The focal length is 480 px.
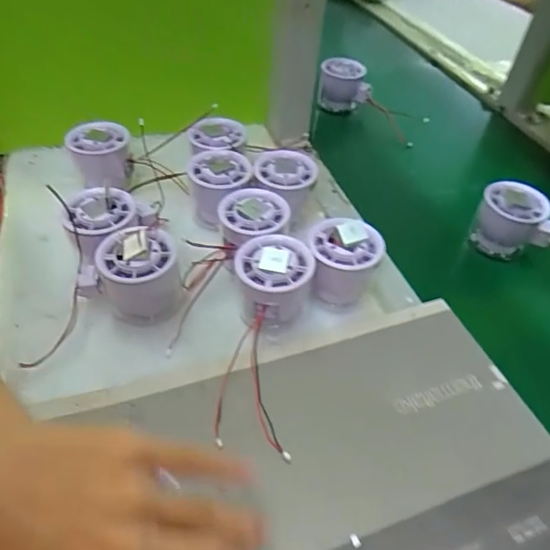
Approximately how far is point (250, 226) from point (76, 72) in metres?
0.175

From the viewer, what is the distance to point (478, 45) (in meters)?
1.241

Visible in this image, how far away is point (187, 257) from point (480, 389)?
23.7cm

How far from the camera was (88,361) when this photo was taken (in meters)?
0.346

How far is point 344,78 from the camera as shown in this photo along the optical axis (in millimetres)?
648

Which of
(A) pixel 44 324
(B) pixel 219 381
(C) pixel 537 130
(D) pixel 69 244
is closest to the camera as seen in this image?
(B) pixel 219 381

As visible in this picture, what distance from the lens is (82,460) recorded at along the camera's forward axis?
18.4 cm

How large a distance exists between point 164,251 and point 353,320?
158 millimetres

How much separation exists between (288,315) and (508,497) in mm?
187

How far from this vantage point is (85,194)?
391 millimetres

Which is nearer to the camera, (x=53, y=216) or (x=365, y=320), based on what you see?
(x=365, y=320)

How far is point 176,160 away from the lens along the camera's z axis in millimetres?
471

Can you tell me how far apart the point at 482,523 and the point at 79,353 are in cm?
28.5

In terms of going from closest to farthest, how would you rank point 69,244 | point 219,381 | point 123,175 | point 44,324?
point 219,381 < point 44,324 < point 69,244 < point 123,175

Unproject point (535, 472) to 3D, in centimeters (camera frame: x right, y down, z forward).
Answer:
(16.3, 12.3, 30.2)

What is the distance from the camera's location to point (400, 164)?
0.755m

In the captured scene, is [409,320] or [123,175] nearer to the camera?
[409,320]

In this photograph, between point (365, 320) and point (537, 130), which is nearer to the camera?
point (365, 320)

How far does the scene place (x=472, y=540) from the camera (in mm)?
274

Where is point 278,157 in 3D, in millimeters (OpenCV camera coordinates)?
(3, -111, 456)

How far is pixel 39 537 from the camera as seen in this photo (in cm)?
16.9

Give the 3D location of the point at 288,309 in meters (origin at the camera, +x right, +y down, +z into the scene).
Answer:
(0.011, 0.027, 0.381)

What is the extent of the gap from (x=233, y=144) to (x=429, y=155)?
38.2 cm
